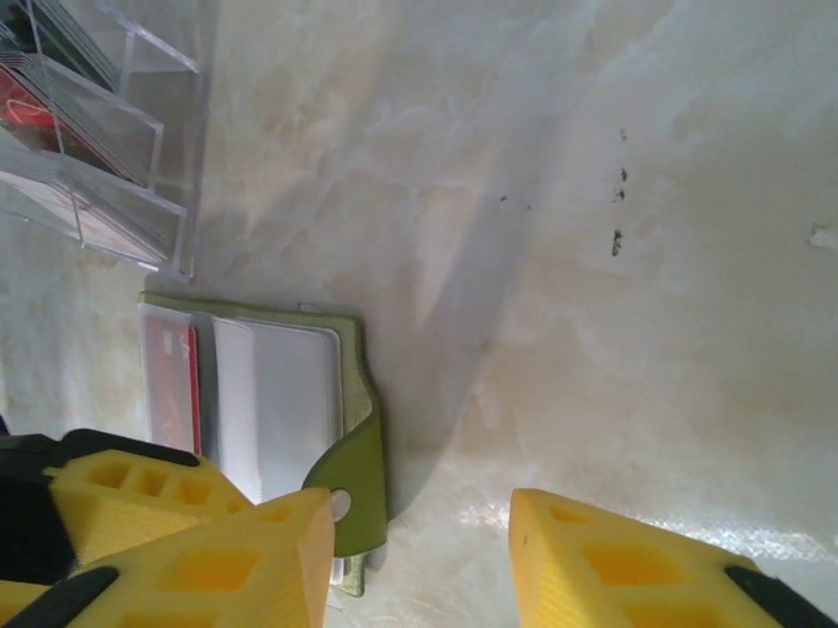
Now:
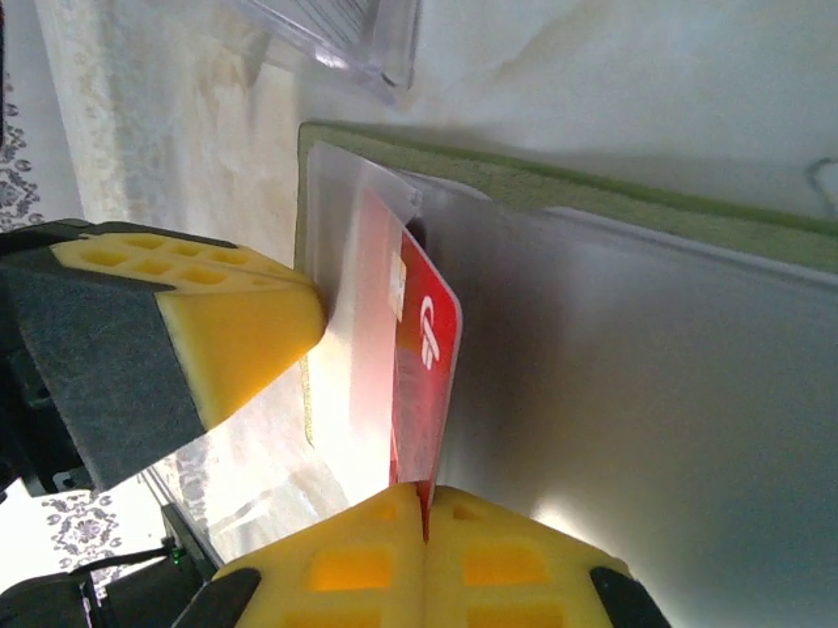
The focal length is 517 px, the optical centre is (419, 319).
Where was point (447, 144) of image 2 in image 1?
[208, 300]
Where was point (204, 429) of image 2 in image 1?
moved
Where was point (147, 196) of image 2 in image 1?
[18, 338]
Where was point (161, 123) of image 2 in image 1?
[39, 285]
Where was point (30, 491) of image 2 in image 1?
out of view
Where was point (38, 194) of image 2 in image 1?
out of view
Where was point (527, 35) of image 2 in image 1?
[229, 261]
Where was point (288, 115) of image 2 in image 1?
[135, 285]
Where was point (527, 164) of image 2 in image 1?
[235, 307]
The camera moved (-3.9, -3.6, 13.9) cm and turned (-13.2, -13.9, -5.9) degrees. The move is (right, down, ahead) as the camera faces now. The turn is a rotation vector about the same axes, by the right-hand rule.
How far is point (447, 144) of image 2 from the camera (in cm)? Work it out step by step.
Same point in image 1: (208, 300)
Lens distortion: small
Without the rotation = (208, 300) rotated by (13.2, 13.9, 5.9) degrees = (348, 167)
Parallax in x = 348 - 447 = -99 px
Pixels from centre = 348 - 419 = -71 px
Depth = (focal length * move right - pixels from centre * move ahead) / parallax = (517 * (-3.9) - (-71) * 13.9) / (-99) = (-2016.3 - (-986.9)) / (-99) = -1029.4 / (-99) = 10.4 cm
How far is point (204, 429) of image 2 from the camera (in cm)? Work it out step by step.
Same point in image 1: it moved, so can't triangulate
Depth by eye ≈ 12.0 cm
